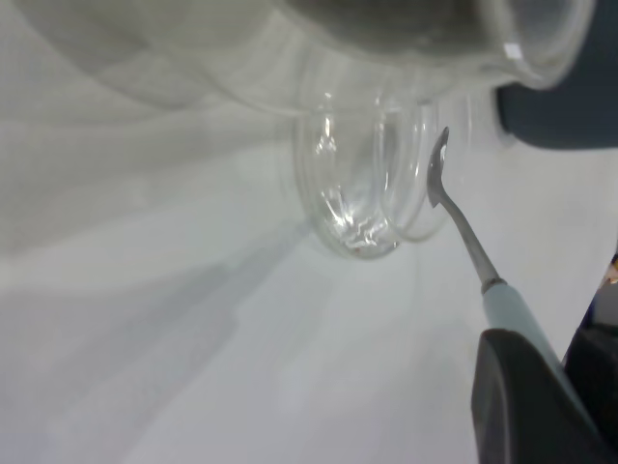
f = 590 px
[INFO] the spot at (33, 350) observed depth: 0.124 meters.
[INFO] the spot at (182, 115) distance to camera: 0.149 meters.
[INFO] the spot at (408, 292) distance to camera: 0.274 meters.
